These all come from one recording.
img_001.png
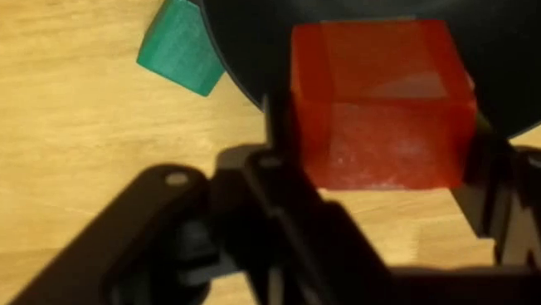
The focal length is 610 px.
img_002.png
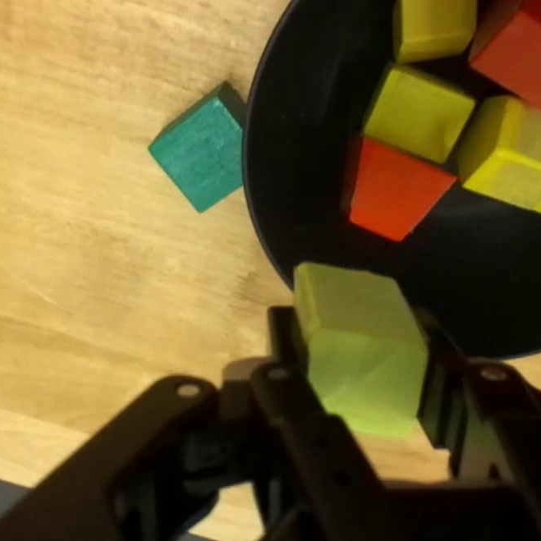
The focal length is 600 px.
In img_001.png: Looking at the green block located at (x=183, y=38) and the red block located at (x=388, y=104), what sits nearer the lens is the red block.
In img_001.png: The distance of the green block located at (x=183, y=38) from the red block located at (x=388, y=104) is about 5.8 in.
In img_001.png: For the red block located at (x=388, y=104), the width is 1.7 in.
